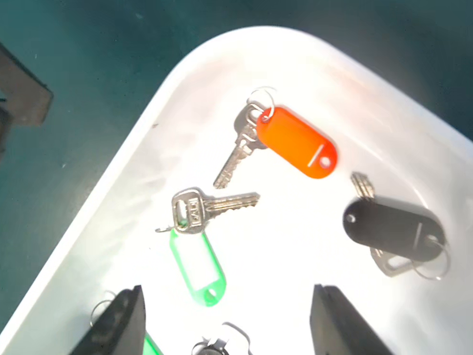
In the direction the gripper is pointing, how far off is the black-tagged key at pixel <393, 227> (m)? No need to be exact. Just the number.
0.07
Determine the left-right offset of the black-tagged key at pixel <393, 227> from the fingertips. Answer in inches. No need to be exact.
3 to the right
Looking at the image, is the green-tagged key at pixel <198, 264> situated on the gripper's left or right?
left
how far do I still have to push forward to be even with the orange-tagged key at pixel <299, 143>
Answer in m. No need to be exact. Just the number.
0.10
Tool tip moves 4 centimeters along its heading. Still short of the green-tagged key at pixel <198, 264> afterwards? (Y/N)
Y
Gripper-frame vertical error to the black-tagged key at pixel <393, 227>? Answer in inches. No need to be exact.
1 down
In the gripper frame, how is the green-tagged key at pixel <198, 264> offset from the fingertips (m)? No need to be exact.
0.02 to the left, 0.06 down, 0.08 forward
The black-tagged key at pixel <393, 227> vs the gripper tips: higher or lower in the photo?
higher
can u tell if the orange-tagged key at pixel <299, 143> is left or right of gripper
right
